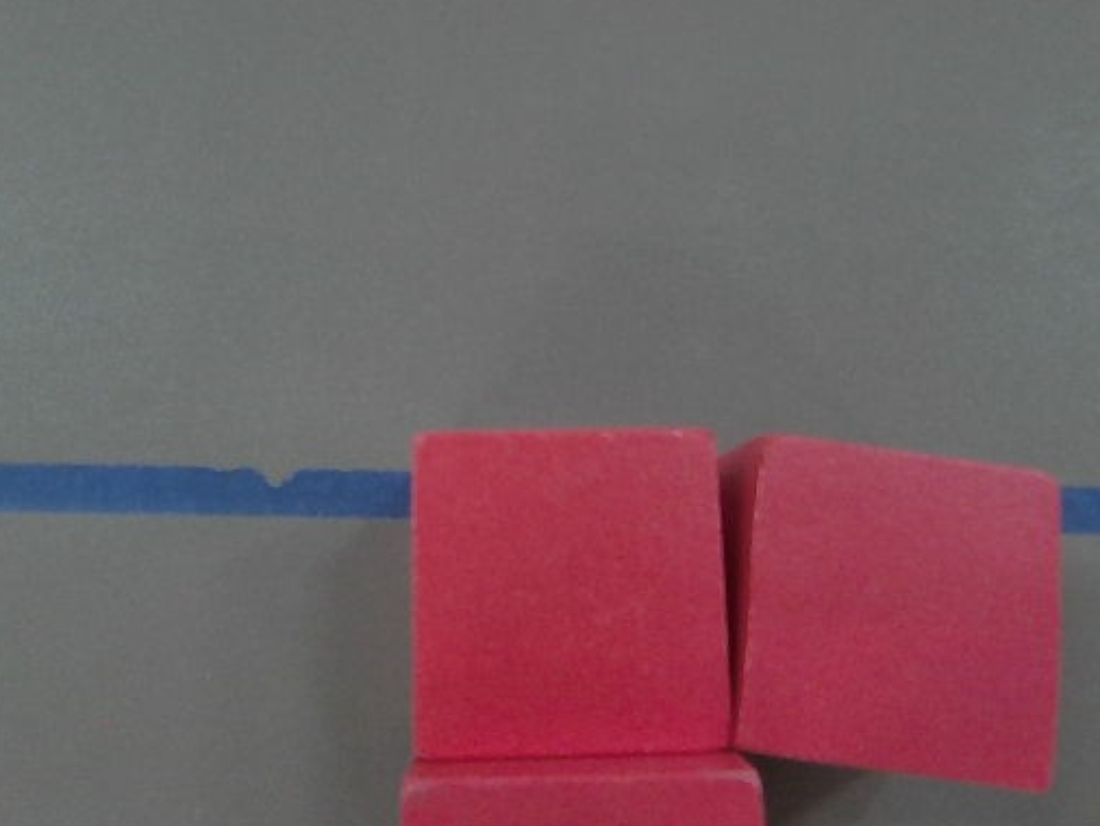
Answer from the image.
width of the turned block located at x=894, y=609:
0.054 metres
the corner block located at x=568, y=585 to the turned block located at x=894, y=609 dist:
0.053 metres
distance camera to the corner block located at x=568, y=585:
0.161 metres
